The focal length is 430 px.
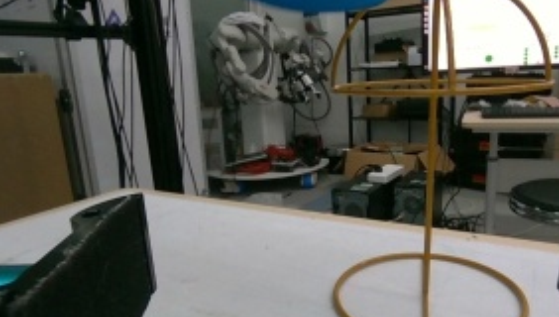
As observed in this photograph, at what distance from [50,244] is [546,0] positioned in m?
1.695

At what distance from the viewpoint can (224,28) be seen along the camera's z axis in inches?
110.19

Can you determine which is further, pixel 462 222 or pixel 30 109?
pixel 462 222

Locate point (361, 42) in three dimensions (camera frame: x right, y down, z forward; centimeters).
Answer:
(65.7, -91.7, 344.2)

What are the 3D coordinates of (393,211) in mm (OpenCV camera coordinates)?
(492, 227, 1818)

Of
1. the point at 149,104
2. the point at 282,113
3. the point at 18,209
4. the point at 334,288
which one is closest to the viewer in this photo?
the point at 334,288

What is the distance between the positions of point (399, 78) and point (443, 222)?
5.272ft

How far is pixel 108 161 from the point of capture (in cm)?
187.6

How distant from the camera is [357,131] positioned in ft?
11.573

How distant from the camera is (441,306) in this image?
0.340 meters

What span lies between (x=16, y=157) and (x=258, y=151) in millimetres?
1662

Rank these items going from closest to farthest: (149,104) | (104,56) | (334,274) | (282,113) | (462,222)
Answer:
(334,274), (104,56), (149,104), (462,222), (282,113)

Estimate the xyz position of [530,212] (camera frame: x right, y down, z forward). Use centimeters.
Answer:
(62.6, 13.5, 102.5)

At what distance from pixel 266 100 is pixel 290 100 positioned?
0.258 meters

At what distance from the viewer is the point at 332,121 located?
3604mm

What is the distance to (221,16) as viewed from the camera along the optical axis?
3.336m

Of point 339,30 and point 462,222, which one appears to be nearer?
point 462,222

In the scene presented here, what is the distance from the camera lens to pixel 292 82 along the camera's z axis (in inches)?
125.98

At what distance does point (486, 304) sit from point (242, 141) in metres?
2.837

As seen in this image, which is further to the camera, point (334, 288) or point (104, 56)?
point (104, 56)

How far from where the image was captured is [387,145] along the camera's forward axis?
3088mm

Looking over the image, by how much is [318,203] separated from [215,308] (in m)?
2.383

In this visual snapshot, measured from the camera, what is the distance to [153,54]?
55.71 inches
